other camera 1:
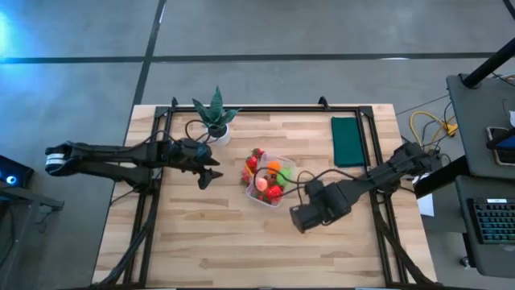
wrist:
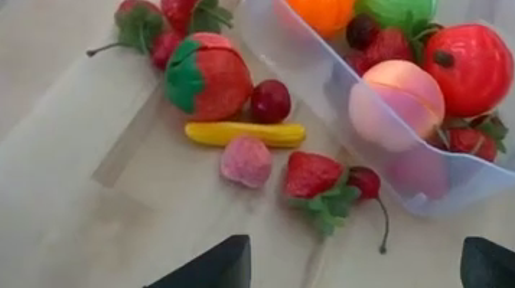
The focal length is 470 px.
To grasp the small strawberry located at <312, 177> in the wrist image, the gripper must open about 2.9 cm.
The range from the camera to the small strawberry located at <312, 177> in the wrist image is 23.8 cm.
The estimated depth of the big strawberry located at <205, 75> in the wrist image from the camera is 23.0 cm.
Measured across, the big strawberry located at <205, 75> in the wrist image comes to 4.4 cm.
